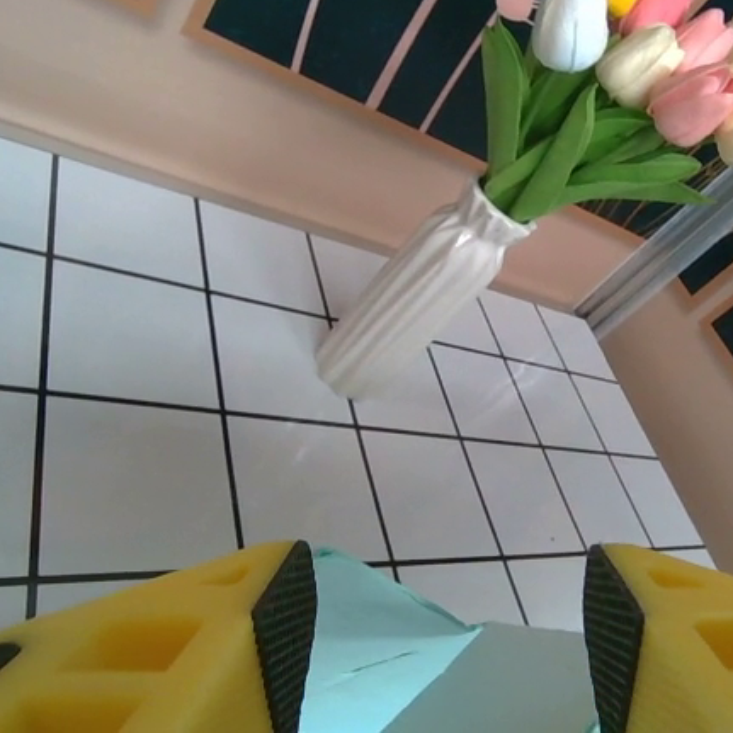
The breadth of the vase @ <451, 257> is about 5.4 cm.
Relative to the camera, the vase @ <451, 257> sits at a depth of 40.7 cm.
